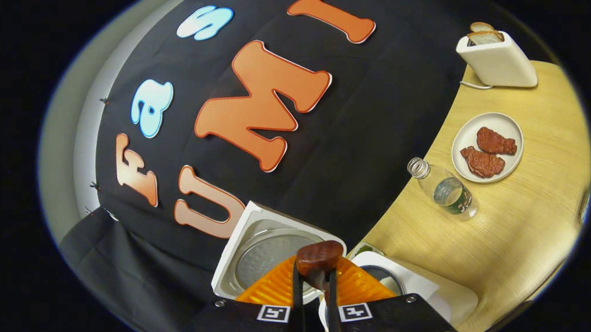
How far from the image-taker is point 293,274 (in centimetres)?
9.6

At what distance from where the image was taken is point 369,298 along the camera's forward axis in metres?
0.06

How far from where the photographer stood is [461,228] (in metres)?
0.26

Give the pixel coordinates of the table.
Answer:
(520,237)

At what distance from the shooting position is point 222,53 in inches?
17.98

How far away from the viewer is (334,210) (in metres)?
0.61

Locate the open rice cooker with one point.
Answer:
(403, 284)

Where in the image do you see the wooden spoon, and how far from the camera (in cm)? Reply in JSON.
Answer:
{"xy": [319, 258], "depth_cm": 9.5}

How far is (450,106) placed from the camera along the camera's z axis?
0.47 metres

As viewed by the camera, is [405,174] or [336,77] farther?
[405,174]

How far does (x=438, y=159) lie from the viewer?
43.1cm

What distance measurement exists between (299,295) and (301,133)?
0.49 m

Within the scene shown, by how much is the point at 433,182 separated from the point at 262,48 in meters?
0.58

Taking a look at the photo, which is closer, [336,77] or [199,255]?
[336,77]

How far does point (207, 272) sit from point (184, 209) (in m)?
0.42

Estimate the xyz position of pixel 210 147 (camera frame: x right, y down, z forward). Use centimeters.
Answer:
(-27.3, -6.7, 54.9)

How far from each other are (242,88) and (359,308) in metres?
0.58

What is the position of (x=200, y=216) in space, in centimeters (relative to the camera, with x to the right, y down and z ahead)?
(-37.5, 21.8, 63.8)

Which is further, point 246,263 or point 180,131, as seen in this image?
point 180,131

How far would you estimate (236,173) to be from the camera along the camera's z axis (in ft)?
1.88
